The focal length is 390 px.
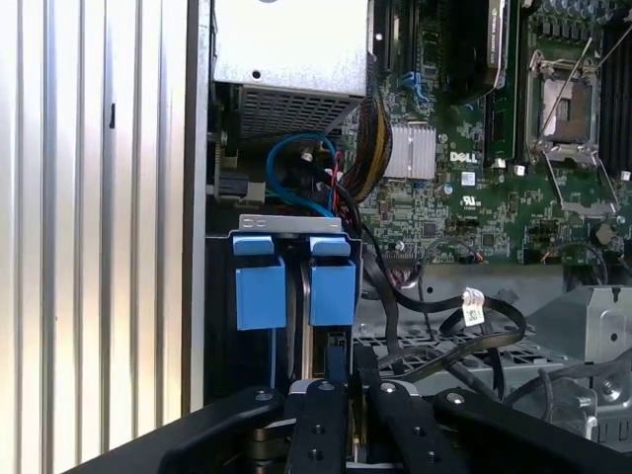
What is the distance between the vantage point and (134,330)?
0.301 metres

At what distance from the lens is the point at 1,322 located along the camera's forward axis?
27.8cm

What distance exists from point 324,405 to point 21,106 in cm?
30.9

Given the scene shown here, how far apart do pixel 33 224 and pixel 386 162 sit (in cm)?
25.6

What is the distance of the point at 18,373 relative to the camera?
0.282 meters

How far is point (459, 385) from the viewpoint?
253 millimetres

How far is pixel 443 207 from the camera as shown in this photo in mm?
330

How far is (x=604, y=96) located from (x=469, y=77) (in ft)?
0.587

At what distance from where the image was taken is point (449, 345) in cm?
30.3

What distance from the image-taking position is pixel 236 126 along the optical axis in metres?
0.189

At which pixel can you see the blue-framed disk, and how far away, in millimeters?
(332, 292), 171 millimeters

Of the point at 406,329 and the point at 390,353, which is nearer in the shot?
the point at 390,353

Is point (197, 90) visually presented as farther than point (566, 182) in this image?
No

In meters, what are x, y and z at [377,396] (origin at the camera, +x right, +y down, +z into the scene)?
(0.017, 0.044, 0.111)

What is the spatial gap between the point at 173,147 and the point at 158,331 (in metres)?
0.145

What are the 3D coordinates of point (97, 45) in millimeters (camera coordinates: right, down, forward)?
(-165, -147, 289)

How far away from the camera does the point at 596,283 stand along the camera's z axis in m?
0.377

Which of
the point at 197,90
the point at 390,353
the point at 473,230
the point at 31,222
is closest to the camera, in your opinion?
the point at 197,90
